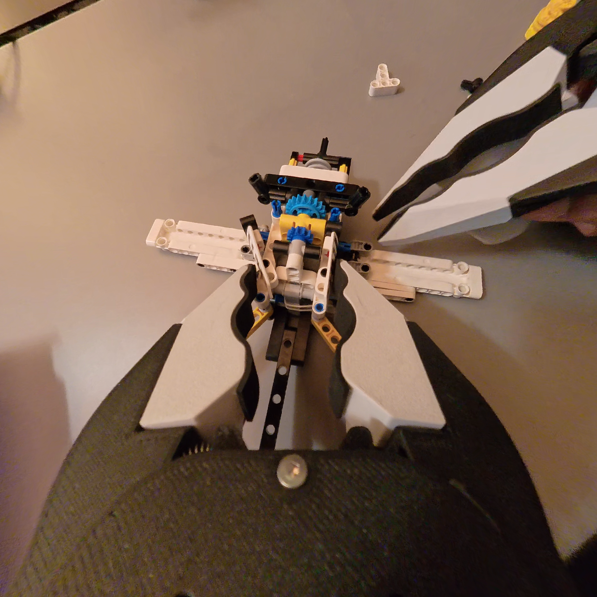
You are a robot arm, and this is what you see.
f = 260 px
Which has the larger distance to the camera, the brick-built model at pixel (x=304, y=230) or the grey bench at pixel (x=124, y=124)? The grey bench
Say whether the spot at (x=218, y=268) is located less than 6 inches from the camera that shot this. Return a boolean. False
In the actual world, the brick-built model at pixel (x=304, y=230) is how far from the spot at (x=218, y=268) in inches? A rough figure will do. 3 inches
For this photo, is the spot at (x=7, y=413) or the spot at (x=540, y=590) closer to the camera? The spot at (x=540, y=590)
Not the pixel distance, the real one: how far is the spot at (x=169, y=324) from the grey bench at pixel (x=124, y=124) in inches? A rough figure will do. 7 inches
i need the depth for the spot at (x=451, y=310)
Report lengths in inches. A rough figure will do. 7 inches
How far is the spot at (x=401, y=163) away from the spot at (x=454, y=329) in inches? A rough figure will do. 5 inches
